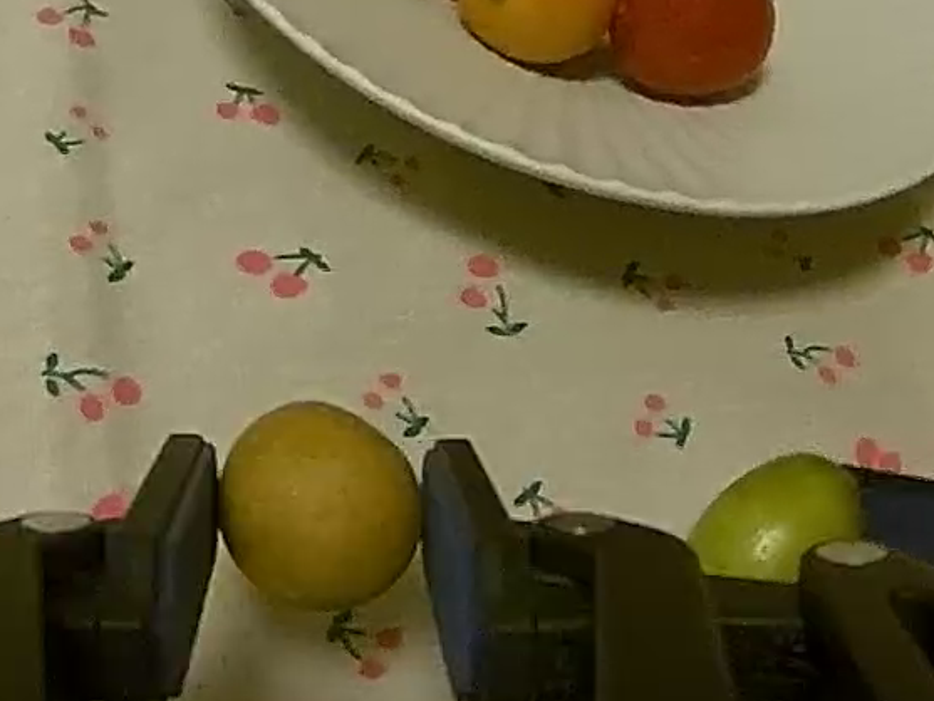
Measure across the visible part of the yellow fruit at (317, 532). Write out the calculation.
Physical size ≈ 2.5 cm
Edges: (310, 609), (329, 404)
Size in pixels = sqrt((329 - 310)^2 + (609 - 404)^2) = 206 px
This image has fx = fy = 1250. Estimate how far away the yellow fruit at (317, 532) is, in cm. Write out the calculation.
Depth = focal length * physical size / size in pixels = 1250 * 2.5 / 206 = 15.2 cm
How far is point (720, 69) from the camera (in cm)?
26.5
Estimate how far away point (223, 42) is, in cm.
28.2
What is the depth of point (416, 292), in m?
0.246
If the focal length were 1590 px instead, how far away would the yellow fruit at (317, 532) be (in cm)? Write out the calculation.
Depth = focal length * physical size / size in pixels = 1590 * 2.5 / 206 = 19.3 cm
